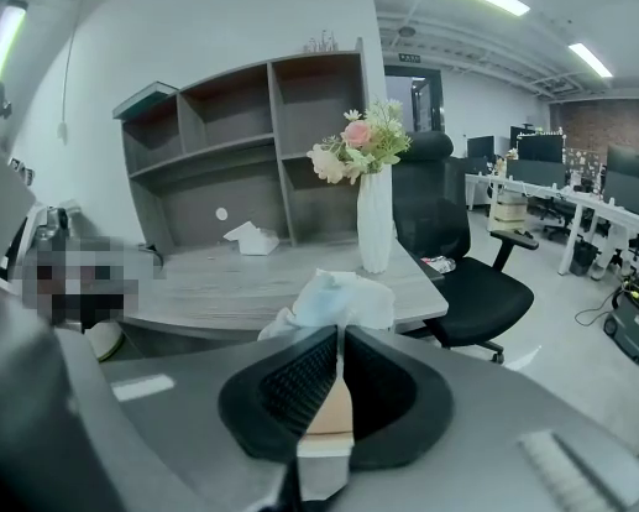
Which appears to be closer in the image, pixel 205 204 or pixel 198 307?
pixel 198 307

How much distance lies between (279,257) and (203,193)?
1.401 ft

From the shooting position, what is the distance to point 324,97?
47.2cm

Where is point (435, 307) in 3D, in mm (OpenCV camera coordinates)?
(191, 91, 275)

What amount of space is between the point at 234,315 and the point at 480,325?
701 mm

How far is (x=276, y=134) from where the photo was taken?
1.427 feet

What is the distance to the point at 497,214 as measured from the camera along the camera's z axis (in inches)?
68.06

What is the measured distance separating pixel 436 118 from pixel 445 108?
23.0 centimetres

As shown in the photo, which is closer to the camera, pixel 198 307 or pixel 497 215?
pixel 198 307

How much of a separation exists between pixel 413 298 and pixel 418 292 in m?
0.020

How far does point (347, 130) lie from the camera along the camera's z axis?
0.815 feet

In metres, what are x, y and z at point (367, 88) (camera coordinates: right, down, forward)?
(0.116, -0.443, 0.370)

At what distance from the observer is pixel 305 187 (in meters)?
0.616

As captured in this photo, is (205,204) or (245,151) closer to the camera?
(245,151)

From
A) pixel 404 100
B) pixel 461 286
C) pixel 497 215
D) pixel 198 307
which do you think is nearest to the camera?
pixel 198 307

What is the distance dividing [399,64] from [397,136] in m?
3.377

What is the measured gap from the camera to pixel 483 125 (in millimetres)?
2006

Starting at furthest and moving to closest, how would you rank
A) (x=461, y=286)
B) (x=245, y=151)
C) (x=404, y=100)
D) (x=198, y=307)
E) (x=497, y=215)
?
(x=404, y=100)
(x=497, y=215)
(x=461, y=286)
(x=245, y=151)
(x=198, y=307)

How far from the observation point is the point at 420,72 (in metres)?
1.897

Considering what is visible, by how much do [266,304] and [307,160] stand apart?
42.8 centimetres

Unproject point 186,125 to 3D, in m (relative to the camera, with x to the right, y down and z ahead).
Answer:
(-0.435, -0.390, 0.447)

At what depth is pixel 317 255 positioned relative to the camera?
20.56 inches

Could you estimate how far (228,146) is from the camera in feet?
1.510
